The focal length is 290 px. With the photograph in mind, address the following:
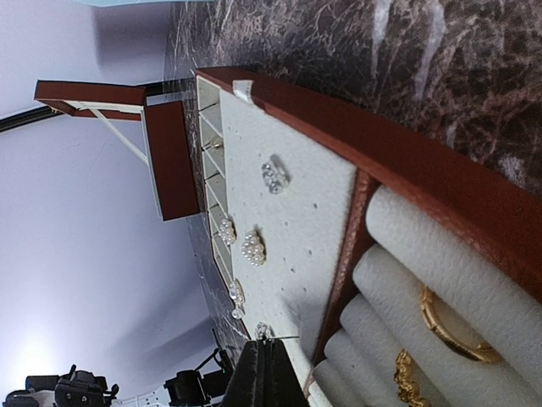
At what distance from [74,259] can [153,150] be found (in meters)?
0.52

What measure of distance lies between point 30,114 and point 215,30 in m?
0.77

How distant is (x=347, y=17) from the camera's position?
0.07 m

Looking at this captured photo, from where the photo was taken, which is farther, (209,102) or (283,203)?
(209,102)

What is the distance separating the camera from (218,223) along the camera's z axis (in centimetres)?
20.0

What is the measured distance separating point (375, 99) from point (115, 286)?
0.83 metres

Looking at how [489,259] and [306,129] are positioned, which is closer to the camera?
[489,259]

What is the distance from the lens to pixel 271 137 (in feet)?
0.26

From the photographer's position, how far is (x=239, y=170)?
116mm

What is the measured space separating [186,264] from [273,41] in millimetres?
752

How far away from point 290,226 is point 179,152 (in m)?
0.36

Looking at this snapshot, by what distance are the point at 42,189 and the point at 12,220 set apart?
139mm

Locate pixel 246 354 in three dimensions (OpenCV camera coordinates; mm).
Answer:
(-5, 46, 81)

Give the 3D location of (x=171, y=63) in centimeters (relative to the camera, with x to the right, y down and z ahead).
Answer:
(-16.0, -24.6, 45.1)

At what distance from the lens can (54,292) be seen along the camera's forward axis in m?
0.66

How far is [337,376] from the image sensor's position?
7.3 centimetres

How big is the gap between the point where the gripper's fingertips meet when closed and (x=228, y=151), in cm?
8.3

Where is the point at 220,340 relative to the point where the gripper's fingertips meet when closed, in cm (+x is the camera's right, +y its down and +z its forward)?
(-10.4, 28.2, 56.0)

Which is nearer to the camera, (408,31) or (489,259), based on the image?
(489,259)

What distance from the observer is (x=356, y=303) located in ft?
0.20

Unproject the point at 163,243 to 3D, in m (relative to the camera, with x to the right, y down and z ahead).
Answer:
(-0.275, 0.110, 0.771)

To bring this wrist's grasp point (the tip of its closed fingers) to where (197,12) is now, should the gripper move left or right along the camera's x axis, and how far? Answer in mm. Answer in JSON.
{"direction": "left", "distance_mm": 61}

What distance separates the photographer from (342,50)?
76 mm

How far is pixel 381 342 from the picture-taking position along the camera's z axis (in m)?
0.05

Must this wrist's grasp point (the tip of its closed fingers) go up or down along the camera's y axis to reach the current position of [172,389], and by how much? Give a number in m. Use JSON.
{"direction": "down", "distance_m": 0.361}

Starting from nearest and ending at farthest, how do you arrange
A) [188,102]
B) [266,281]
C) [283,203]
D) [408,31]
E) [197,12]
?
[408,31] → [283,203] → [266,281] → [197,12] → [188,102]

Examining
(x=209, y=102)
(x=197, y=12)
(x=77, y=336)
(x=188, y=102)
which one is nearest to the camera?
(x=209, y=102)
